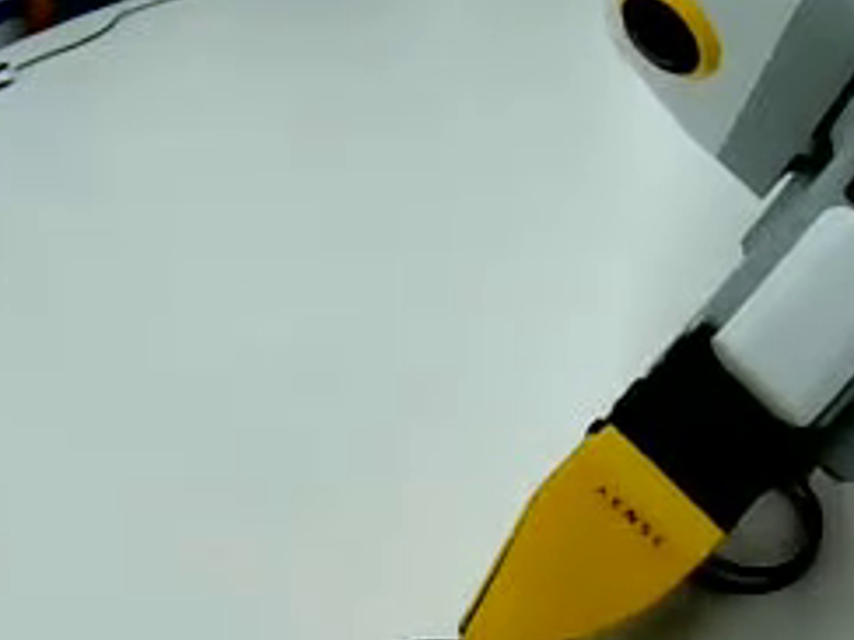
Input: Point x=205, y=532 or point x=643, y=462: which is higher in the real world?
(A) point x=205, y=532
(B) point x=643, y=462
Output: B
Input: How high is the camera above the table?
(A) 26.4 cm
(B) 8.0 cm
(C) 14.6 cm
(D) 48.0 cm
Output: C
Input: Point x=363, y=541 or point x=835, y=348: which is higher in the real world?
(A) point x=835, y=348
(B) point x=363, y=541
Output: A
